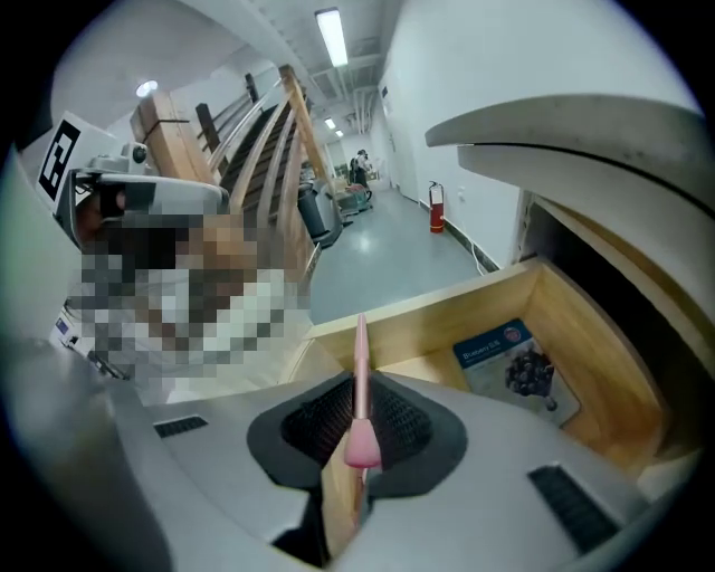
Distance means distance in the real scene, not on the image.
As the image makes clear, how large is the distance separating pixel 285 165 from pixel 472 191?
5.086ft

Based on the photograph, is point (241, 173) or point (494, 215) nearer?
point (241, 173)

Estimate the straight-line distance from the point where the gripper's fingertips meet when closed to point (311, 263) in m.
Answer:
1.543

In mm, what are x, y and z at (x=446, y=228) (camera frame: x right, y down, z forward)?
(812, -594, 1526)

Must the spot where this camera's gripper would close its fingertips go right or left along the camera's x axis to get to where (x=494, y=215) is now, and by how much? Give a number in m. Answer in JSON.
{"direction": "right", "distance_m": 0.754}

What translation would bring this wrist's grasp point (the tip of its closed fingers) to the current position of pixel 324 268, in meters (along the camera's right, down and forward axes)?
(-0.372, -0.243, 1.483)

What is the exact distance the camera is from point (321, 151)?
1816 millimetres

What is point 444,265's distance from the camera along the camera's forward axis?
1203 millimetres

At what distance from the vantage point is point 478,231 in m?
1.003

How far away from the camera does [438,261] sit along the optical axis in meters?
1.244

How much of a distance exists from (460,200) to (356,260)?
39.91 inches

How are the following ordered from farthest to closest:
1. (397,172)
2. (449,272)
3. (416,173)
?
(397,172), (416,173), (449,272)

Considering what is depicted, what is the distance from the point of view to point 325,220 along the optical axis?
172.9 centimetres

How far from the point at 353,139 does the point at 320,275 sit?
12.279ft

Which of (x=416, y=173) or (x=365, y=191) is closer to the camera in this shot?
(x=416, y=173)

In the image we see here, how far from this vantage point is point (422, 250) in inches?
55.52

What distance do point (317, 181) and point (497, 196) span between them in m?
1.615

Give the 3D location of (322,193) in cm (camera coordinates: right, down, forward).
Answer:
(-44.9, -101.9, 165.3)

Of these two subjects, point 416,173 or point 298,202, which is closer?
point 298,202

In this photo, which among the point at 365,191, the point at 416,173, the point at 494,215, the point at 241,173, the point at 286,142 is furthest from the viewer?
the point at 365,191

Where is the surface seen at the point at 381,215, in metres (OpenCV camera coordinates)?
(0.250, -1.051, 2.298)

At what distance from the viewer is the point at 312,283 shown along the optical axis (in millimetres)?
1462

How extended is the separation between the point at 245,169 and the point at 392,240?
1.373 m

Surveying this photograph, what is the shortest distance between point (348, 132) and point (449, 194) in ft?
11.483

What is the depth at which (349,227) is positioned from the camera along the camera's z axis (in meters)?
2.238

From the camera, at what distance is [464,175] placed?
3.126 feet
